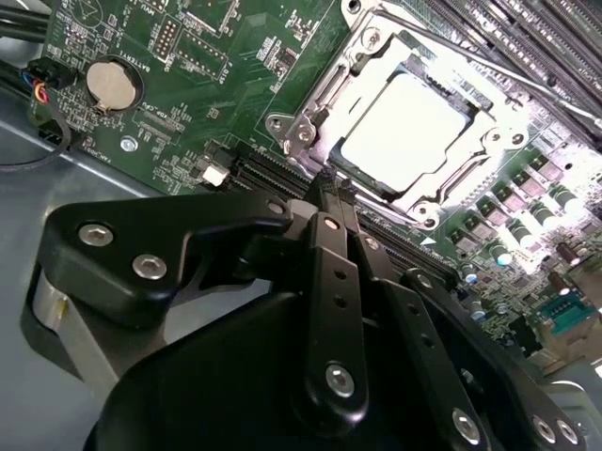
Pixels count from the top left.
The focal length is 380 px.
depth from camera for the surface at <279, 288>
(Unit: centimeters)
Roughly 10.8 cm.
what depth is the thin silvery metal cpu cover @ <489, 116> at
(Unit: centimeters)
Roughly 15.6 cm.
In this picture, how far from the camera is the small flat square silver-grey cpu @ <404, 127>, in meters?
Roughly 0.158 m.
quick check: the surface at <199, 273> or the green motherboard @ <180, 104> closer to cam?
The surface at <199, 273>.
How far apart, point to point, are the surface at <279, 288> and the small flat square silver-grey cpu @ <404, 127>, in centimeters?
Roughly 9.3 cm.
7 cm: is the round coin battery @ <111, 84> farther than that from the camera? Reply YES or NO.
YES.
